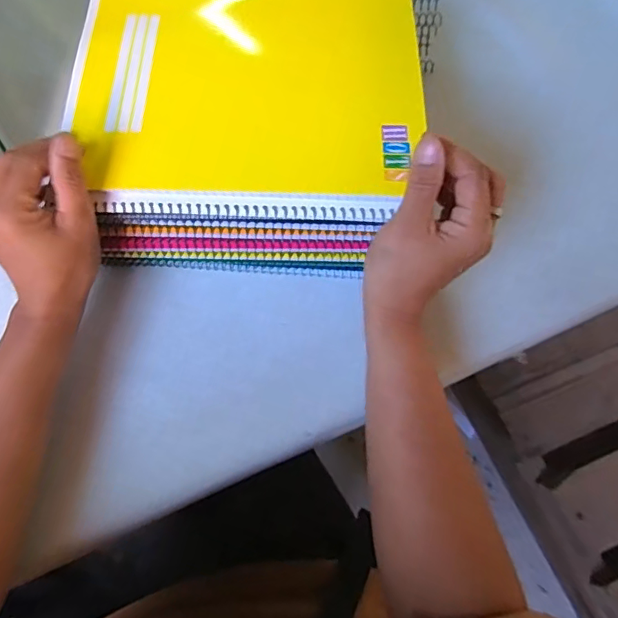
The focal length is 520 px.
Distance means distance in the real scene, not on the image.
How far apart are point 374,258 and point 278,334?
0.106 m

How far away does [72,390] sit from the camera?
0.376m

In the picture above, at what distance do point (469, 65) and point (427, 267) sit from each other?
0.283m

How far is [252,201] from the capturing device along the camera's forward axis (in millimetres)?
333

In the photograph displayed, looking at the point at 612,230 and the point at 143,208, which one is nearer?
the point at 143,208

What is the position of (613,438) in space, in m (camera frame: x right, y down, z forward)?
(0.546, 0.222, 1.076)

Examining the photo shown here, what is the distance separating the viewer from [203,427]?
0.384 meters

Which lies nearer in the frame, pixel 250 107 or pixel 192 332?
pixel 250 107

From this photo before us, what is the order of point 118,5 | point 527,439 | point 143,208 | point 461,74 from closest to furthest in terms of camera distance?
point 143,208 → point 118,5 → point 461,74 → point 527,439

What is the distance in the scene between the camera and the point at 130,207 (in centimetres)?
33.0

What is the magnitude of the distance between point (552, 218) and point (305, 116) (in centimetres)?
23.3

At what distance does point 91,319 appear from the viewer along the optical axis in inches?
15.37

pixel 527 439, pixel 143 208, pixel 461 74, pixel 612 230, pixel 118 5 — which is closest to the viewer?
pixel 143 208

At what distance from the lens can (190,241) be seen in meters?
0.372

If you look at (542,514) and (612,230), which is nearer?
(612,230)

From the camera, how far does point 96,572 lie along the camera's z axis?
20.04 inches

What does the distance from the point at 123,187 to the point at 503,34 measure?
16.07 inches

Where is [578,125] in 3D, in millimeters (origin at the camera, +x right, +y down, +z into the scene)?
(238, -168, 477)

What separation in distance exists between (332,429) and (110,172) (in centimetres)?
23.5

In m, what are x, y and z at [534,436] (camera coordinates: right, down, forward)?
(0.395, 0.218, 1.042)

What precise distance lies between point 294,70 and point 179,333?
0.220m

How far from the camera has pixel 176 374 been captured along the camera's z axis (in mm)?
393

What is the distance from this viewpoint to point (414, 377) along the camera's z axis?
13.85 inches
